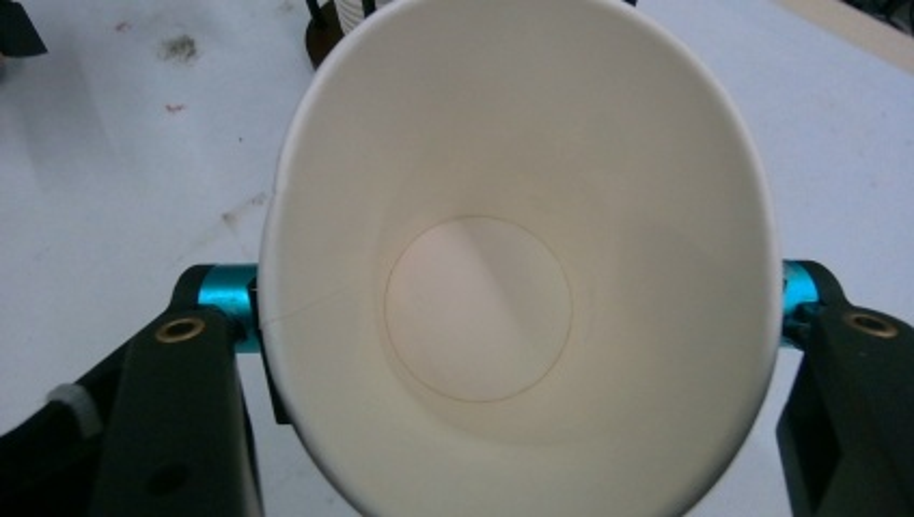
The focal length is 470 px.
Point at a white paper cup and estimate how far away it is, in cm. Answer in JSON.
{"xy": [518, 270], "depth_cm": 11.3}
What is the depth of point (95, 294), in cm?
21.0
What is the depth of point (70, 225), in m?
0.23
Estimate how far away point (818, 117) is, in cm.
25.5
